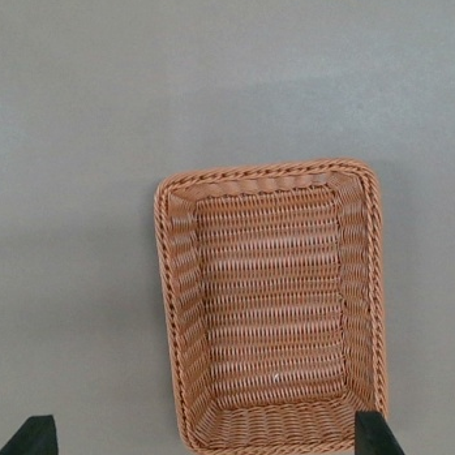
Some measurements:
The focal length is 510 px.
**Is the breadth of the basket smaller than 40 cm? Answer in JSON.**
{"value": true}

**For this image, determine the depth of the basket. Measure in centimetres. Answer in JSON.**
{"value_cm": 61.2}

